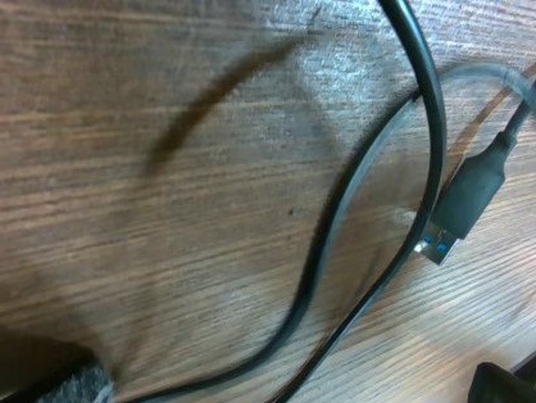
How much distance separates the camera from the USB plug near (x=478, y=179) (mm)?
138 millimetres
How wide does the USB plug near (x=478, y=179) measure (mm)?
14 millimetres
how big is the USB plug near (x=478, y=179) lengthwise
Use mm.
50 millimetres
